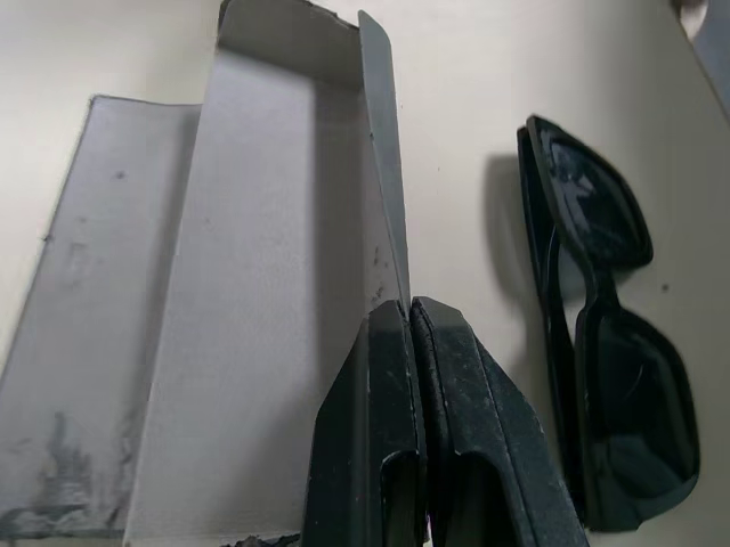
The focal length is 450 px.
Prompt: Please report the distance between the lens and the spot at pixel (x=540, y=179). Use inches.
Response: Depth: 6.6 inches.

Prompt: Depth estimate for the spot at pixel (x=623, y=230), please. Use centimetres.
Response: Estimated at 16.6 centimetres.

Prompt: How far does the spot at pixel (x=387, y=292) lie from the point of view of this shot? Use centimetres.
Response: 10.7 centimetres.

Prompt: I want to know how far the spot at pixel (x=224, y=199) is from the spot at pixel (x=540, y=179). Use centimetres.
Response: The distance is about 11.3 centimetres.

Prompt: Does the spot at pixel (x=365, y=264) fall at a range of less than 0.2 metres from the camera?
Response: yes

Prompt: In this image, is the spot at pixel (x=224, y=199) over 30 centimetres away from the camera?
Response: no

